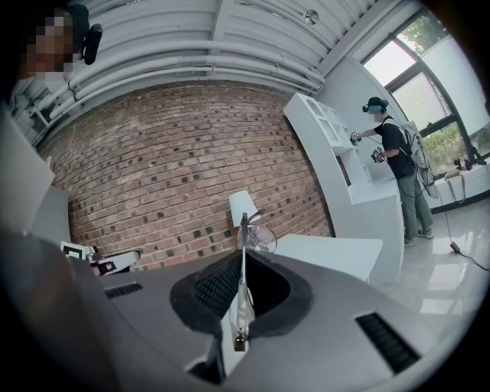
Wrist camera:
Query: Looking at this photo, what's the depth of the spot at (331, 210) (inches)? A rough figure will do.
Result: The depth is 36 in.
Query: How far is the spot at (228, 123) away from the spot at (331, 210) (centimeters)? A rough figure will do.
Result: approx 118 cm
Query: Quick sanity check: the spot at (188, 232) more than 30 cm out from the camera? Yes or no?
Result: Yes
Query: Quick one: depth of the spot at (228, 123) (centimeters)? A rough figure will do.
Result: 88 cm, roughly.
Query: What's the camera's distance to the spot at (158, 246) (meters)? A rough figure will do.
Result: The depth is 0.55 m.
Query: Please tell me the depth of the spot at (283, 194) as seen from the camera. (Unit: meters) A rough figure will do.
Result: I'd estimate 0.89 m.
